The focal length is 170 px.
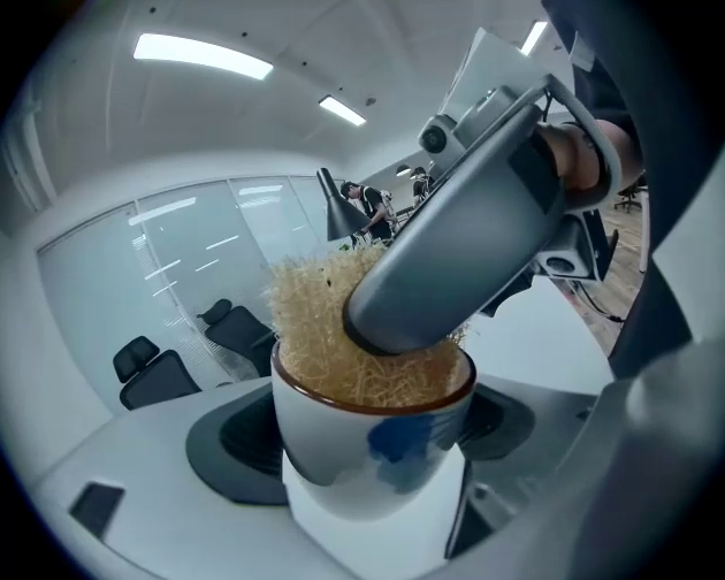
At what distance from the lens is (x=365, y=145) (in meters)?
3.539

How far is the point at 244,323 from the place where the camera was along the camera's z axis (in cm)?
134.7

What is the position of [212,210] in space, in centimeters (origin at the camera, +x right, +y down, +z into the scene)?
(-166.4, -88.1, 147.5)

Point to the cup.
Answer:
(330, 428)

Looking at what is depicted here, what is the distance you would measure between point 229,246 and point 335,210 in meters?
1.815

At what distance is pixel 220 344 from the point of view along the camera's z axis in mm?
1039

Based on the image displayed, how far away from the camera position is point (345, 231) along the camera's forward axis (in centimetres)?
45.4

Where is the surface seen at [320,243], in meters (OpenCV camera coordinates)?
(-0.715, -0.793, 2.854)

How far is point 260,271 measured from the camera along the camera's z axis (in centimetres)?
189.2

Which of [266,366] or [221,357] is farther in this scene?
[221,357]

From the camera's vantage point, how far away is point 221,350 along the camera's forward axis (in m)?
1.373

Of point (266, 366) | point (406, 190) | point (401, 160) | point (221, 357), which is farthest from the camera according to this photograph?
point (406, 190)

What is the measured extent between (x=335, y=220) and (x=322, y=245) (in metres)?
2.559

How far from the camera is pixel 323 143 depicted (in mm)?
3488

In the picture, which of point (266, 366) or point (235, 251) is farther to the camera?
point (235, 251)

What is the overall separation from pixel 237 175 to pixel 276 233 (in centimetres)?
95.0

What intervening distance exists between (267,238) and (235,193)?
0.714 m

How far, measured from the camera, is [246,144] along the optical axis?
73.61 inches
